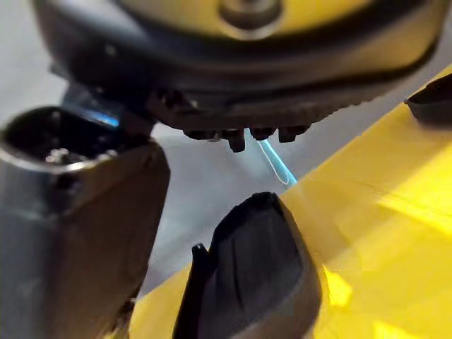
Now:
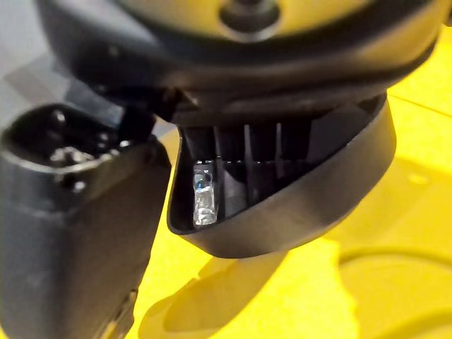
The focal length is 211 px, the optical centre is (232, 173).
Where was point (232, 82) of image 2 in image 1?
on the gripper
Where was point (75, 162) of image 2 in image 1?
on the gripper
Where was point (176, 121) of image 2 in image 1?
on the gripper
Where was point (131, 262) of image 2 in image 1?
on the gripper
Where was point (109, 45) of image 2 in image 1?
on the gripper
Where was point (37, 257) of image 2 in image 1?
on the gripper
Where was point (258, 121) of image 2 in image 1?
on the gripper
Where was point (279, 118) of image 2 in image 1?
on the gripper
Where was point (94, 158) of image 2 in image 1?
on the gripper
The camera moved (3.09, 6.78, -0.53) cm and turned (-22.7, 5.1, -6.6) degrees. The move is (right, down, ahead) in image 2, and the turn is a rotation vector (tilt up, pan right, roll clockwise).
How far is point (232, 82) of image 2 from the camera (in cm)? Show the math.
In image 1: it moves with the camera, so can't triangulate
Depth ≈ 5.0 cm
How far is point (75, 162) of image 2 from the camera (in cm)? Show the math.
In image 1: it moves with the camera, so can't triangulate
Depth ≈ 4.2 cm
